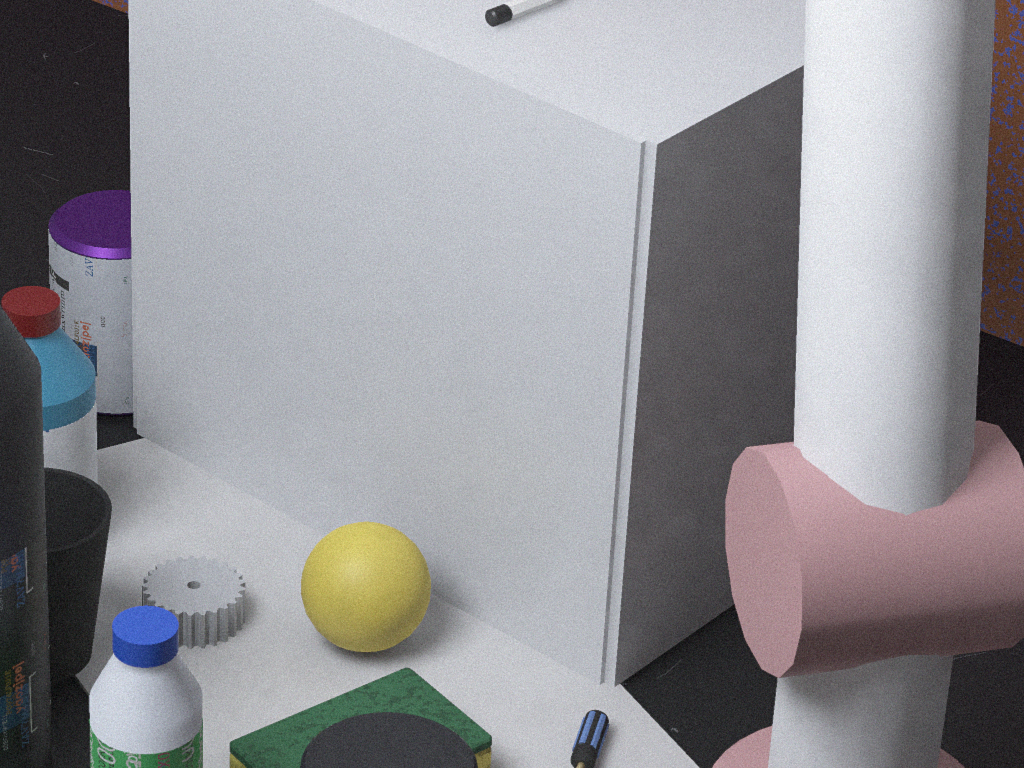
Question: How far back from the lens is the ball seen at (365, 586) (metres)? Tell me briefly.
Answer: Around 1.77m.

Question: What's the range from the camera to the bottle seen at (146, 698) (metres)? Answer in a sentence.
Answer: The bottle seen at (146, 698) sits about 1.60m away.

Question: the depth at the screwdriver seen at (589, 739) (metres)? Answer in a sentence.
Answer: I'd say 1.74m.

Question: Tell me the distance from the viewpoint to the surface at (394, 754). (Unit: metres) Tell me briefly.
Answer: 1.56m or so.

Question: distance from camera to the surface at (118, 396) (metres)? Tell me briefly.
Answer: Estimated at 1.98m.

